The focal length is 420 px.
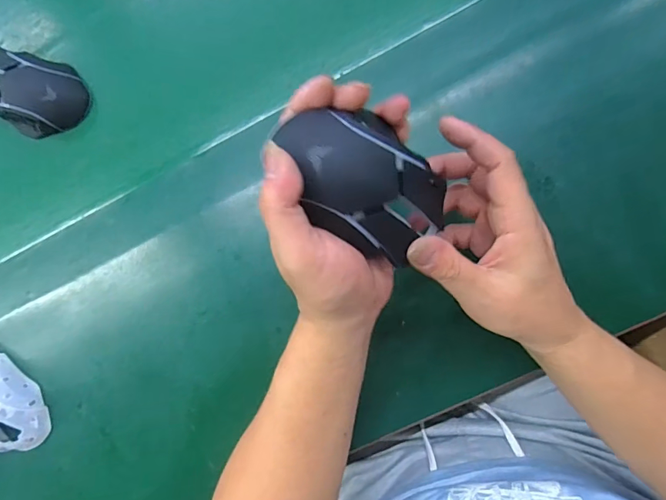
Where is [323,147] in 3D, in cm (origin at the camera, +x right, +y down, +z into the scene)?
(-0.5, -5.4, 22.3)

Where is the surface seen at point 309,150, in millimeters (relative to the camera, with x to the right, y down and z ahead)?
(-12, -52, 222)

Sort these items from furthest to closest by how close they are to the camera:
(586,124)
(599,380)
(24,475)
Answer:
1. (24,475)
2. (586,124)
3. (599,380)

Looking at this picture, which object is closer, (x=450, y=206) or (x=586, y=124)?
(x=450, y=206)

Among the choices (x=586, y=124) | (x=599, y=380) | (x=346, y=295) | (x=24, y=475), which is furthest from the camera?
(x=24, y=475)

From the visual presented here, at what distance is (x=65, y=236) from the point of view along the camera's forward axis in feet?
1.307

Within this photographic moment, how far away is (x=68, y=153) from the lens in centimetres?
42.4

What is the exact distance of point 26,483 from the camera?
0.396 m

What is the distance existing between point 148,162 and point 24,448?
29.2 cm

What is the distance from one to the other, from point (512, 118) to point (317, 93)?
0.208m

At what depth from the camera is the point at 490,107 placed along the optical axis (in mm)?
361

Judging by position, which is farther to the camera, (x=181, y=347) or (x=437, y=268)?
(x=181, y=347)

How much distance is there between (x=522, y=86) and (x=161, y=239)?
1.153ft

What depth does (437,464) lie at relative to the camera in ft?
1.272

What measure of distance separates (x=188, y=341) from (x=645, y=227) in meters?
0.399

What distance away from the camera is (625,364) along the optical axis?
279mm

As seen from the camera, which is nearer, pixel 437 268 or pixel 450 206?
pixel 437 268

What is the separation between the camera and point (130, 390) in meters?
0.390

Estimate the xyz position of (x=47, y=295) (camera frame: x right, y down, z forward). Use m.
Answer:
(-0.276, 0.044, 0.404)

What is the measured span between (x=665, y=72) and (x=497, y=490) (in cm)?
36.6

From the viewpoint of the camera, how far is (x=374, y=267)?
10.68 inches

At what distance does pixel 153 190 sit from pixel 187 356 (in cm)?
16.2

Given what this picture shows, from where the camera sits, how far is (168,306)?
1.279 ft
